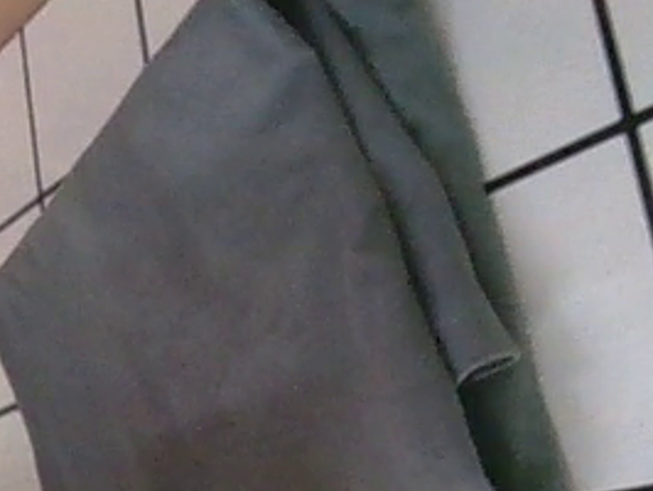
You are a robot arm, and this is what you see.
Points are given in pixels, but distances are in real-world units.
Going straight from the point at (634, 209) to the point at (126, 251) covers 18.9 cm.
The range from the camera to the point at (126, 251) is 37.8 cm.
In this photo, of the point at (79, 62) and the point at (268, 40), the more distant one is the point at (79, 62).
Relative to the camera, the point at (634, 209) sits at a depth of 28.1 cm.
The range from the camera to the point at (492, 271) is 30.4 cm.
